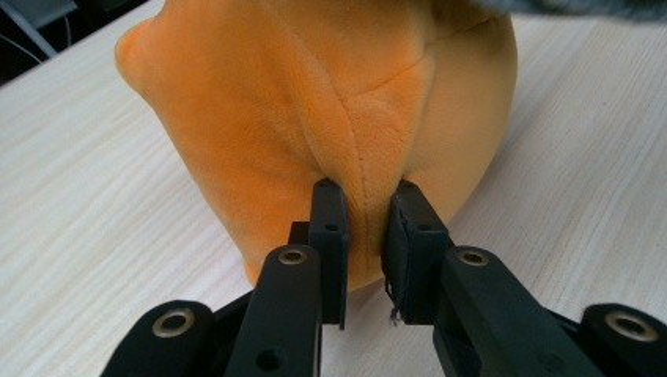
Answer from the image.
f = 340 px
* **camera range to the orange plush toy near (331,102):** 8cm.
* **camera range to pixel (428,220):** 8cm.
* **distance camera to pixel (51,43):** 162cm.
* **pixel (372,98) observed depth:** 8cm.
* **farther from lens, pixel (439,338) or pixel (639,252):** Pixel (639,252).
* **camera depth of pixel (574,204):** 15cm.
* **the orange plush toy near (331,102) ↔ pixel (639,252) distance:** 14cm.
